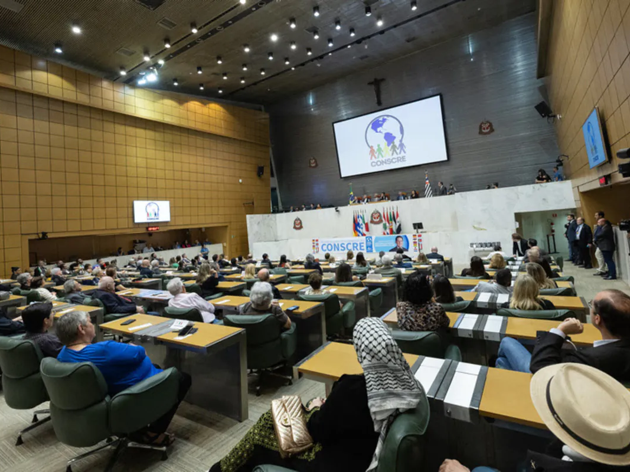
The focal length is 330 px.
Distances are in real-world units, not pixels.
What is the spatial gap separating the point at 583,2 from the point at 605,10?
1.39 metres

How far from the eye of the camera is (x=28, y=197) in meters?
11.7

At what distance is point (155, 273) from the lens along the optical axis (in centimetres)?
864

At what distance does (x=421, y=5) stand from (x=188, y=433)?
46.6ft

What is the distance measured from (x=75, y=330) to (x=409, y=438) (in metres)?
2.25

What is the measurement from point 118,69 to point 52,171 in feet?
16.7

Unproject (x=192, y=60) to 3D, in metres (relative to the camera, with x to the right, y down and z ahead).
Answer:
(-5.18, -7.43, 14.07)

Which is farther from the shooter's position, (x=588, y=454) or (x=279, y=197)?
(x=279, y=197)

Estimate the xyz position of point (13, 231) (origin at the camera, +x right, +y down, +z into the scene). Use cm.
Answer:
(-1032, -15, 1129)

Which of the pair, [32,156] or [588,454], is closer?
[588,454]

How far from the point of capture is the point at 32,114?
11.8m

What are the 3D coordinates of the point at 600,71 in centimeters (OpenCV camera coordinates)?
(478, -276, 569)

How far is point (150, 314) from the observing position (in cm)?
440

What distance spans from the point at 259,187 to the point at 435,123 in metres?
10.3

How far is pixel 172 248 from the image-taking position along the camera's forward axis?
16.7 m

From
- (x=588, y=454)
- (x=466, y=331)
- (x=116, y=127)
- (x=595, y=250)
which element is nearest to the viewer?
(x=588, y=454)

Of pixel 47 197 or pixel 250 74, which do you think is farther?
pixel 250 74

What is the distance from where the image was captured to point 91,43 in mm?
11915

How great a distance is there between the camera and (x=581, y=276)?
771 cm

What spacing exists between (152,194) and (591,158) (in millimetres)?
15600

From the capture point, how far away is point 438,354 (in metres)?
2.30

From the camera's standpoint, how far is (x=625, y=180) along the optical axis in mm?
5548

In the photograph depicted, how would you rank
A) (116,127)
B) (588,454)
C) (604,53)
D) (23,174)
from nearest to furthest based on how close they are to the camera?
(588,454) → (604,53) → (23,174) → (116,127)
